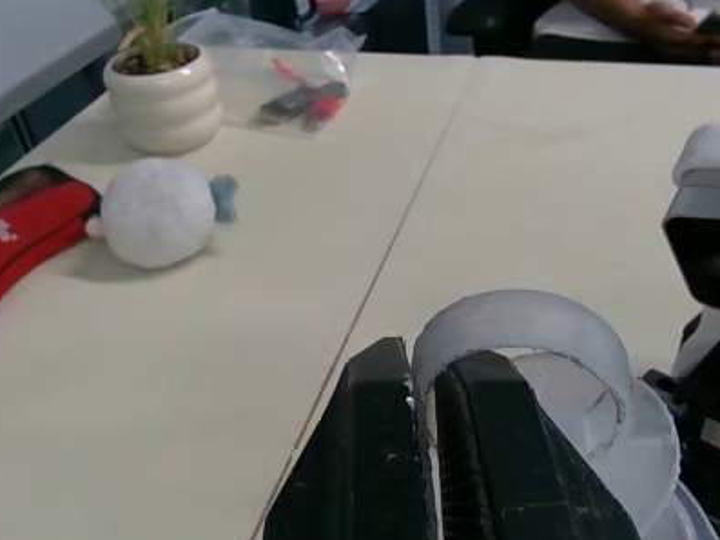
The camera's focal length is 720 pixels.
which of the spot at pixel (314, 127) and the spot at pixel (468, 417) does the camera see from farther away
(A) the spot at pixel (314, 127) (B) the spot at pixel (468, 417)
A
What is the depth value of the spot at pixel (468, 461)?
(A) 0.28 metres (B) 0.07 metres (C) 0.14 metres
B
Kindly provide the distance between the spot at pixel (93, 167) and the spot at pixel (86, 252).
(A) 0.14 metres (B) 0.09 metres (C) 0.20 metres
A
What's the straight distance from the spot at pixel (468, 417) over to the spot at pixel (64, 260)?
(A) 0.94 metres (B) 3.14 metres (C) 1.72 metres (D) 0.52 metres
D
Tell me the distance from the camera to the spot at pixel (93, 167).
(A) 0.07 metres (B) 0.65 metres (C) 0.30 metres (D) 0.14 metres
B
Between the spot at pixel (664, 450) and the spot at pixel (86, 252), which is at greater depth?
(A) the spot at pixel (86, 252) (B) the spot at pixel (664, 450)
A
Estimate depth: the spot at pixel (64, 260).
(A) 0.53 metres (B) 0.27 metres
A
